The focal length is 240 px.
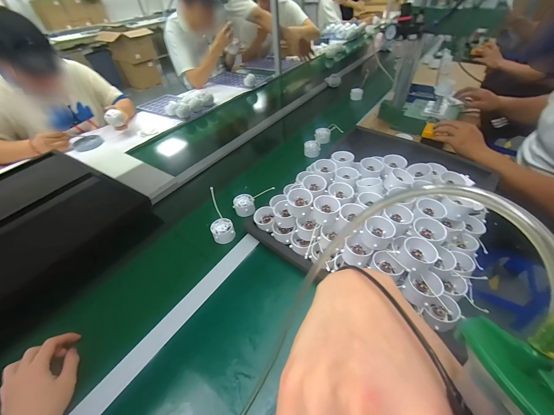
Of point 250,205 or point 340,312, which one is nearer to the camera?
point 340,312

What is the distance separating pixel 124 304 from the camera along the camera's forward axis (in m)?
0.56

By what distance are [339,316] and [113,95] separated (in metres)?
1.39

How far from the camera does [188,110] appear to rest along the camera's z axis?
103.2cm

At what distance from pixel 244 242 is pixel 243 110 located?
108.2 centimetres

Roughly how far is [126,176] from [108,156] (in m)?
0.16

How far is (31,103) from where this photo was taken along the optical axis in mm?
895

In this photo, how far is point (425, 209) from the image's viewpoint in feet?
1.47

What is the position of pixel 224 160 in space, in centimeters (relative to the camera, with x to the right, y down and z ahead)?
(-18.4, -16.5, 82.4)

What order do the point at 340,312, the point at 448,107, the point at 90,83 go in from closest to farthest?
the point at 340,312 → the point at 448,107 → the point at 90,83

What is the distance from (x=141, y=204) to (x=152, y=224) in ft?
0.22

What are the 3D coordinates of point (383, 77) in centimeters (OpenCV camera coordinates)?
(45.8, -56.0, 101.4)

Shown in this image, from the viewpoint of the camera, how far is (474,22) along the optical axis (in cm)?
64.2

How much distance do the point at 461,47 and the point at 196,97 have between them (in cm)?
98.7

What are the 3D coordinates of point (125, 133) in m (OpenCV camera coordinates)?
(-0.634, -0.309, 0.989)

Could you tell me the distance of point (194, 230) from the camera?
0.69 metres

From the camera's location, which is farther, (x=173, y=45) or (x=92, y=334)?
(x=173, y=45)

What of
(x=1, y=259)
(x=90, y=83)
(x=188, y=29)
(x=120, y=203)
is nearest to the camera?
(x=1, y=259)

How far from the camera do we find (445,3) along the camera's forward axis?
66.6 cm

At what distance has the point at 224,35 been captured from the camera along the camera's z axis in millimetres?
1215

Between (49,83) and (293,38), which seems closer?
(49,83)

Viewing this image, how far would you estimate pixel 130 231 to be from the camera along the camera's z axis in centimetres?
65.3

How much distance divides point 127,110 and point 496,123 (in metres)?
2.10
